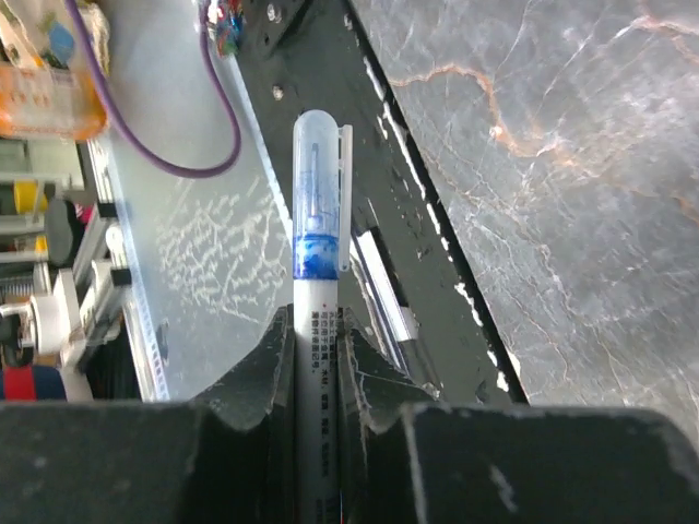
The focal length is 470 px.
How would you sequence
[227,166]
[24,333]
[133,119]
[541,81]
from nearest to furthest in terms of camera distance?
[541,81] < [227,166] < [133,119] < [24,333]

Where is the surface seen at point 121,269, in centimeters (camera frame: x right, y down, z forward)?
(-32.1, 1.0, 64.6)

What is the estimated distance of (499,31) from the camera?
0.715 ft

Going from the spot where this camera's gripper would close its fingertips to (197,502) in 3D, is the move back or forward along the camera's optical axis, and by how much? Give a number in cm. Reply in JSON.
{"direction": "back", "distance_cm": 10.9}

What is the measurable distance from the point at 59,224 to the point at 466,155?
2429 mm

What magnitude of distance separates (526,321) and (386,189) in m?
0.11

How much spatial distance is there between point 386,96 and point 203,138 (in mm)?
237

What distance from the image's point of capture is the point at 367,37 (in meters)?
0.28

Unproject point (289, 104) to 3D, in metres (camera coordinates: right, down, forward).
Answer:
(-0.043, -0.112, 0.334)

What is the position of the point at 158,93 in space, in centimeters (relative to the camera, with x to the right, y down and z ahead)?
(-21.6, -19.1, 52.1)

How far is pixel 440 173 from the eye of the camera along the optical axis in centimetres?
24.9

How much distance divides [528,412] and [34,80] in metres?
0.74

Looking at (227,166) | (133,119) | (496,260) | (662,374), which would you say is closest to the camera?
(662,374)

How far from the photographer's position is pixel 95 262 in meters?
0.74

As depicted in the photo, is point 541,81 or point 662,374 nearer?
point 662,374

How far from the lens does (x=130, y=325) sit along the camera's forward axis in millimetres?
674

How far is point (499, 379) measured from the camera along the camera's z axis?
0.23 meters

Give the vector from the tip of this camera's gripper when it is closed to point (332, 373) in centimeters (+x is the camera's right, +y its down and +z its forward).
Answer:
(0.6, 1.0, -3.5)

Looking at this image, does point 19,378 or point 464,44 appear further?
point 19,378

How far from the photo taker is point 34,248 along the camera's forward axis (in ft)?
11.19

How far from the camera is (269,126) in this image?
0.36 m

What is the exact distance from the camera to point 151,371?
61.2 centimetres

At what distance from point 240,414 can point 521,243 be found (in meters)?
0.18

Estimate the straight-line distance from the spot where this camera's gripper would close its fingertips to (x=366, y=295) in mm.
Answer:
144

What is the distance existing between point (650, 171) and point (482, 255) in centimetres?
7.8

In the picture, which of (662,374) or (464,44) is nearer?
(662,374)

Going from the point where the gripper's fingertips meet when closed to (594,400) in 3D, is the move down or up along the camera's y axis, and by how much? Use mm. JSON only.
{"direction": "down", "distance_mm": 40}
